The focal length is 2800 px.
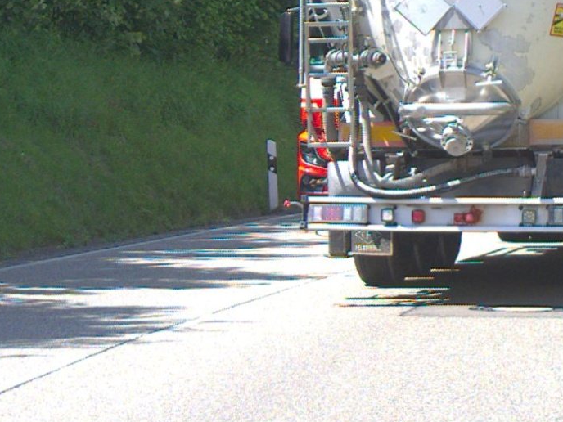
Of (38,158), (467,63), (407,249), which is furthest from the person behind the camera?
(38,158)

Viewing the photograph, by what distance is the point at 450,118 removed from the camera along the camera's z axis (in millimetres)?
20348

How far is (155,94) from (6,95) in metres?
7.82

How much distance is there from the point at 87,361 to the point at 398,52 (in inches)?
189

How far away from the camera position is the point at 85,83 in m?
38.2

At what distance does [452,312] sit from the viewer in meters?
20.5

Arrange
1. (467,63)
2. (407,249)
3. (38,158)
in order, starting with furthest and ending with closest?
(38,158) > (407,249) > (467,63)

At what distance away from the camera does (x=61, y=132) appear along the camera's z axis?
3585 cm

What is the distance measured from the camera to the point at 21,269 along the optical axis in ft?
86.8

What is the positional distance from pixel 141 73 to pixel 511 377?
87.9 ft

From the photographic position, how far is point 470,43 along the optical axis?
20.3 metres

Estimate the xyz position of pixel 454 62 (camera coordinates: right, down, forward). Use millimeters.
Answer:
(1247, -1066, 20298)

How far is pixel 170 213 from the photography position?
119 ft

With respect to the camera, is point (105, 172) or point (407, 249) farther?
point (105, 172)

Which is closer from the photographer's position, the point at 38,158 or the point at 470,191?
the point at 470,191

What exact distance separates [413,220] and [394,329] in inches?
61.4

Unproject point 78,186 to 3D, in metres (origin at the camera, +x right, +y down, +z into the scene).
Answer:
(-2.46, -0.30, 33.97)

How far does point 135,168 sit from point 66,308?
16.1m

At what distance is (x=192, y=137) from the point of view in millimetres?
41971

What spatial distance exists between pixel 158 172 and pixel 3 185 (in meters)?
6.33

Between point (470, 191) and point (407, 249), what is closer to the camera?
point (470, 191)

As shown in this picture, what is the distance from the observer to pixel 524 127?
20698 mm

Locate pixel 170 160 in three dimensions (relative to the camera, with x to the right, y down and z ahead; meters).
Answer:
(-1.55, -0.69, 39.21)
